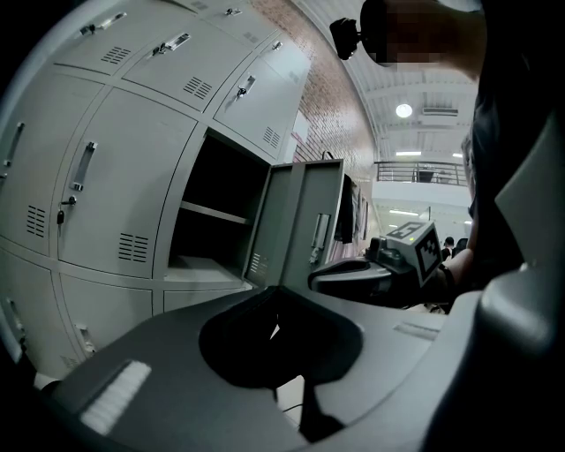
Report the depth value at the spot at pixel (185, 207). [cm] Estimated at 33 centimetres.
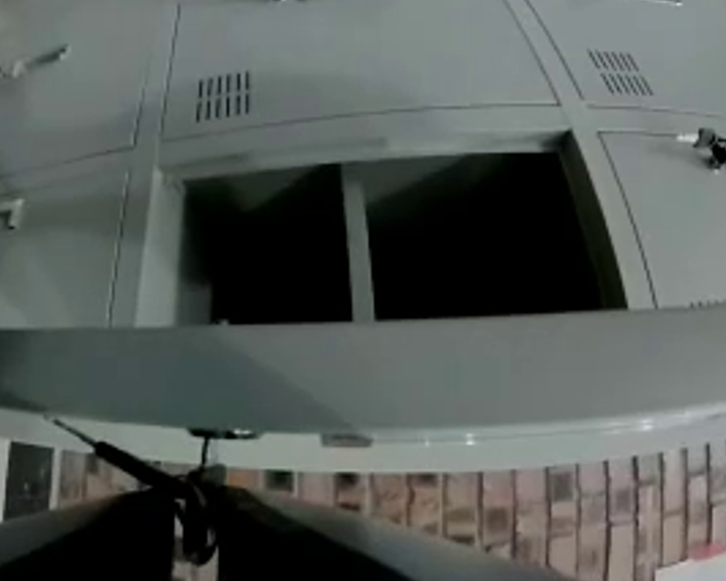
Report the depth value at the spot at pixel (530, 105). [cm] Estimated at 43 centimetres.
